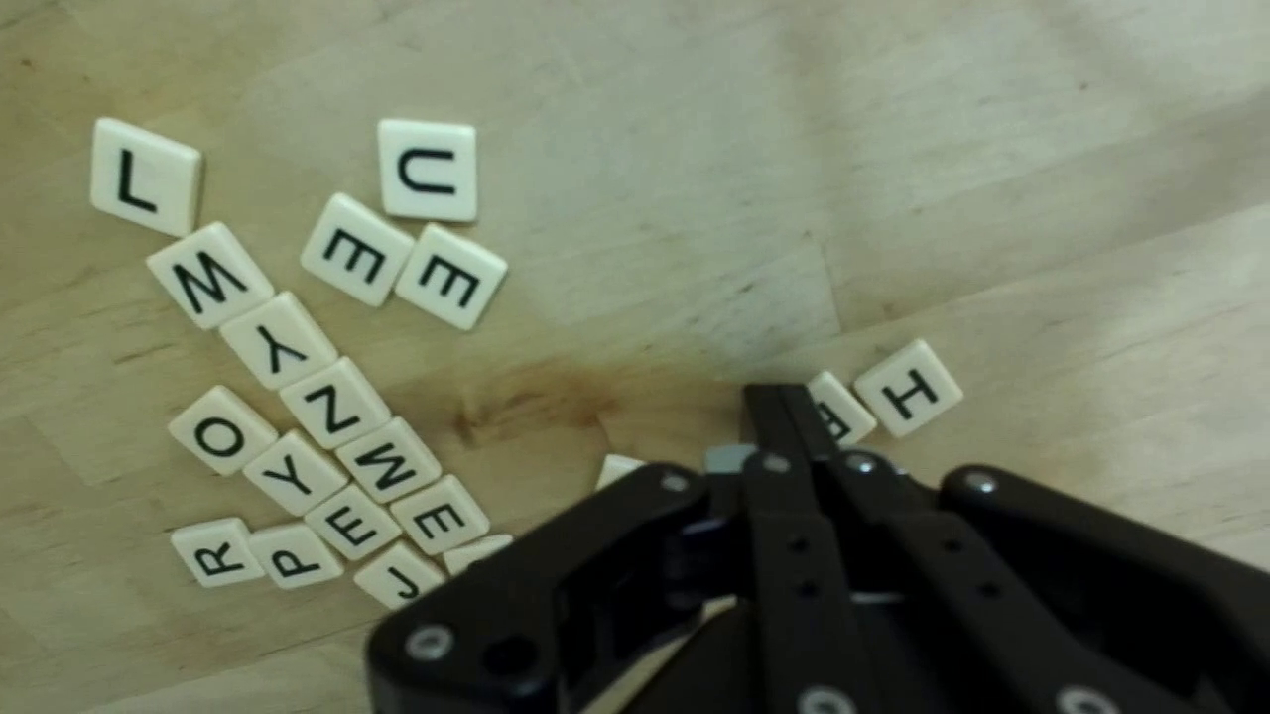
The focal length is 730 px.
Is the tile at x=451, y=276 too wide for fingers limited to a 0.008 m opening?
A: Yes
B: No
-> A
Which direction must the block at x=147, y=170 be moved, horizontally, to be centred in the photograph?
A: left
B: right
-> B
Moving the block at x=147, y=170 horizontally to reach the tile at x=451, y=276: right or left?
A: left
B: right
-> B
